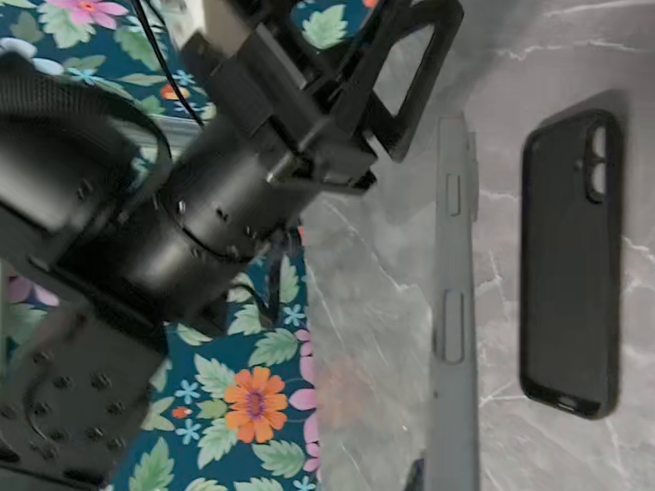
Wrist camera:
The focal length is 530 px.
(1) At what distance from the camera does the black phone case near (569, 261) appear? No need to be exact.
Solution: 0.28m
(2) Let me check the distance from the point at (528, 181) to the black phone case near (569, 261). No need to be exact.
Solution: 0.06m
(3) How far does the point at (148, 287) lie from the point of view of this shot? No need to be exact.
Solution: 0.26m
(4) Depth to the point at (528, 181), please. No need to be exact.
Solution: 0.31m
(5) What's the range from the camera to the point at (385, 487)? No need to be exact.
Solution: 0.52m
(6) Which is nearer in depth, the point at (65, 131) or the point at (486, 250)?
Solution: the point at (65, 131)
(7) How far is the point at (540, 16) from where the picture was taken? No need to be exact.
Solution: 0.31m
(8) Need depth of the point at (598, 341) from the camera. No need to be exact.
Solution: 0.25m
